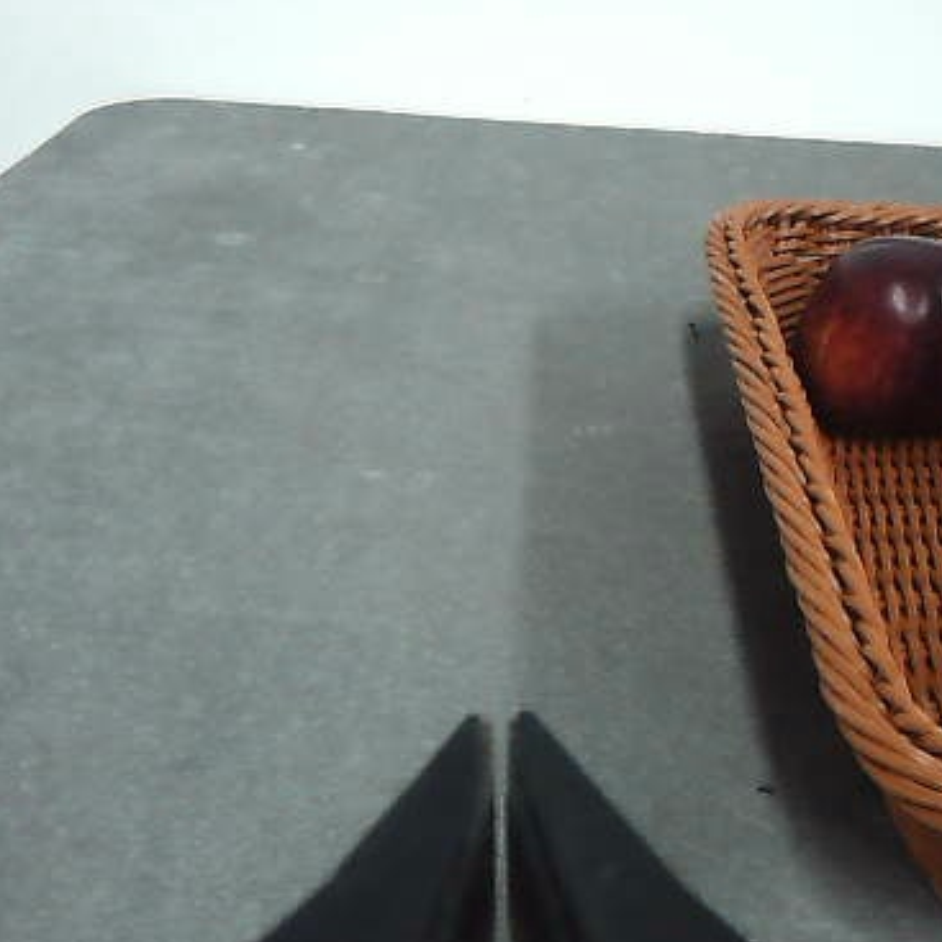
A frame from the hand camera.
Would moving right or moving left take the gripper away from the dark purple fruit at (902, 319)?
Answer:
left
Would going 400 millimeters forward leave the gripper's fingertips short of the dark purple fruit at (902, 319)?
Answer:
no
